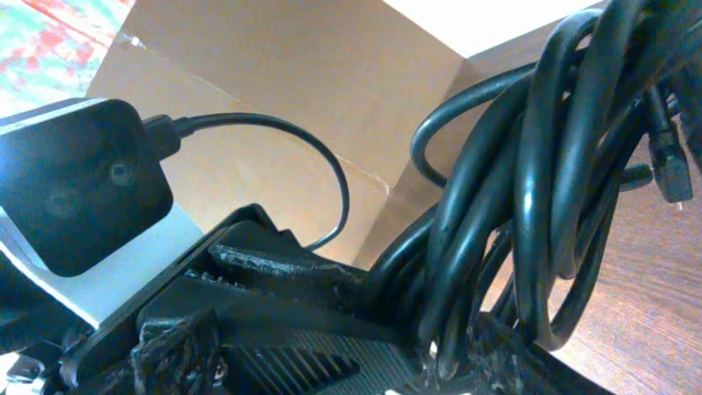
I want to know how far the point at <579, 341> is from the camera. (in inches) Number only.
13.8
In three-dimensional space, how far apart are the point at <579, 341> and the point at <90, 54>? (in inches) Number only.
102.2
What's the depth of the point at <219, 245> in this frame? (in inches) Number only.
5.0
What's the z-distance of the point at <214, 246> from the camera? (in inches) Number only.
5.1
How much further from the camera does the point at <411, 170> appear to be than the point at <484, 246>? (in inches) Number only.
33.3
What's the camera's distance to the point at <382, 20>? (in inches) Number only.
35.6
